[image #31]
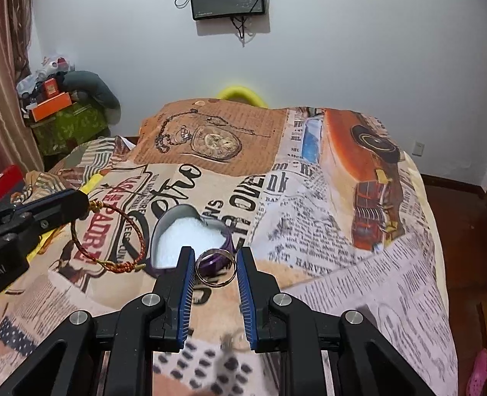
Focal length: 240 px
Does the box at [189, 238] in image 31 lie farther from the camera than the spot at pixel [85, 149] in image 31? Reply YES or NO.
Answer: NO
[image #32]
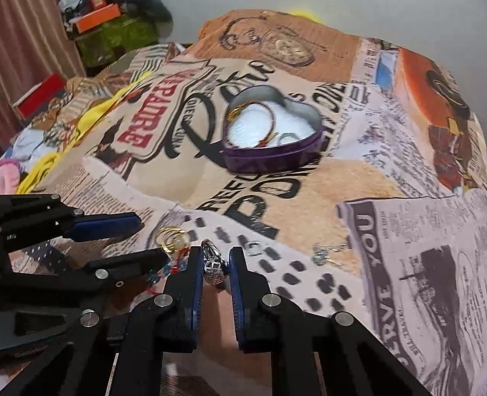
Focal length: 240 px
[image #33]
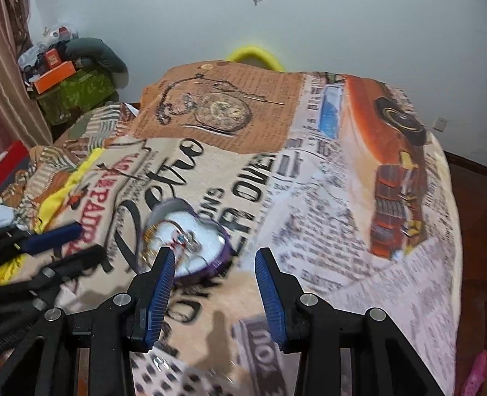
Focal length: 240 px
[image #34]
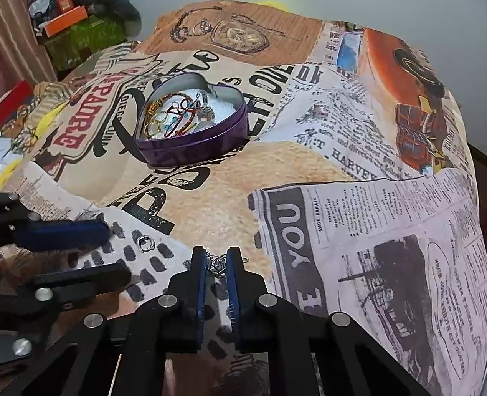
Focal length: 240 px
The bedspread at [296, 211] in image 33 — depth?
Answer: 280 millimetres
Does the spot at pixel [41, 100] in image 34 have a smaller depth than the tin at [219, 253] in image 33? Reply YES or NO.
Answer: NO
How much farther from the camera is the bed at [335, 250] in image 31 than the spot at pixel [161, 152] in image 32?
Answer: 44 millimetres
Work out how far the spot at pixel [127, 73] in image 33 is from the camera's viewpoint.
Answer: 1358 millimetres
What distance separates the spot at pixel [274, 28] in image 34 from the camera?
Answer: 487 millimetres
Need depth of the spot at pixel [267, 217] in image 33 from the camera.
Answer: 290 millimetres
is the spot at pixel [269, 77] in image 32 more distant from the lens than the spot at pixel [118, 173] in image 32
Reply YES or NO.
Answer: YES
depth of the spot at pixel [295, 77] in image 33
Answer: 609 millimetres
